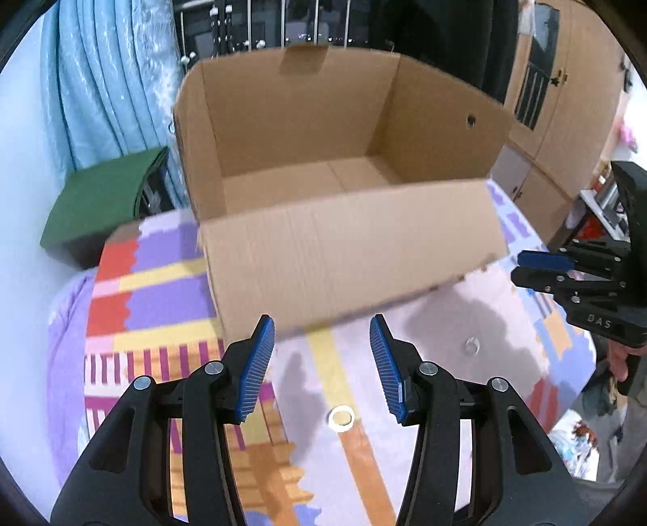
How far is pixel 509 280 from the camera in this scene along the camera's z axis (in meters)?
0.30

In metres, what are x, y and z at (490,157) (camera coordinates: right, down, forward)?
(0.193, -0.121, 0.215)

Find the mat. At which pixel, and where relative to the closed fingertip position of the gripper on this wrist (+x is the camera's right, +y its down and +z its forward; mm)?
(161, 291), offset (-199, 1, 139)

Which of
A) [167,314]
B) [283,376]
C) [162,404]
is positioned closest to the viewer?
[162,404]

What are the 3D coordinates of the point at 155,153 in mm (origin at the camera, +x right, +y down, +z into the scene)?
(-528, -356, 616)

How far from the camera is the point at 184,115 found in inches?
5.79

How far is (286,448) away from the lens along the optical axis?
185mm

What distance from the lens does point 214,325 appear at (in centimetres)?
25.1

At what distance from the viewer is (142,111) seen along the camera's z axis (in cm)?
53.5

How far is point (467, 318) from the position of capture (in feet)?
0.88

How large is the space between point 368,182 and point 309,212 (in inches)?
9.63

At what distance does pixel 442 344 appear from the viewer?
0.25 meters

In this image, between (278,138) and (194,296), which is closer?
(194,296)

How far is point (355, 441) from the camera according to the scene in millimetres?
191

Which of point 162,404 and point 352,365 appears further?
point 352,365

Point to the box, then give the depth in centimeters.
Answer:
(347, 259), 19.1 centimeters

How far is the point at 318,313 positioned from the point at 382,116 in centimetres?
36.9

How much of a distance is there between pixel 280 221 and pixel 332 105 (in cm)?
26.9

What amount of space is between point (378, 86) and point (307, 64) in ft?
0.41
